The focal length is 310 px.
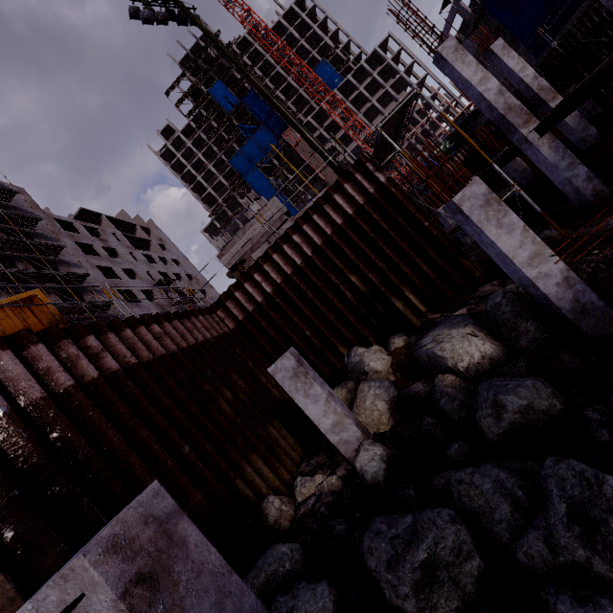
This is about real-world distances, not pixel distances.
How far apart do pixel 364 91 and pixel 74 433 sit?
81211 millimetres

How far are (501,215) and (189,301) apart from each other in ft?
154

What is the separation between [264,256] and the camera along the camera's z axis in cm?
1130

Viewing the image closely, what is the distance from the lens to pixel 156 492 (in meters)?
2.03

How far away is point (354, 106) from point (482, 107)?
7295 cm

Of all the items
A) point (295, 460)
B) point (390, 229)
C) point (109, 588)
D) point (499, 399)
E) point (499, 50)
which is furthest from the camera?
point (499, 50)

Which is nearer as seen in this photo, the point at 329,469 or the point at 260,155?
the point at 329,469

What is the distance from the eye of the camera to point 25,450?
386cm

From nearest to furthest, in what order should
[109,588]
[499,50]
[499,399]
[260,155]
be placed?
[109,588] → [499,399] → [499,50] → [260,155]

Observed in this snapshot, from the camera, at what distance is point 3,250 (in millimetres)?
27266

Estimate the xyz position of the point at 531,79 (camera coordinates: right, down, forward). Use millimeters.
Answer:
(10534, -10669, 14375)

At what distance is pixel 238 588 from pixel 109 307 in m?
35.9

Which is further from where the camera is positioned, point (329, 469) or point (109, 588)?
point (329, 469)

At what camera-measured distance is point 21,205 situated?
34.2 m

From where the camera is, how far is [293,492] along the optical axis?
23.3ft

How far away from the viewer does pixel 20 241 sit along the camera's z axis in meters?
27.9

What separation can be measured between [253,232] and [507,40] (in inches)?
1338

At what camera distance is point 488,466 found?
4086 mm

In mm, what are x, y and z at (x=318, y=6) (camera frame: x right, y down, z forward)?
(2788, -69925, 71375)

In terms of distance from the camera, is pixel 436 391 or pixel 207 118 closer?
pixel 436 391

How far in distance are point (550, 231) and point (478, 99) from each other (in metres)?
5.10

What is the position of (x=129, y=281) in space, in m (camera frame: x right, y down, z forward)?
(-23.22, -3.34, 40.28)

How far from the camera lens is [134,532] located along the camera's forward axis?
176cm
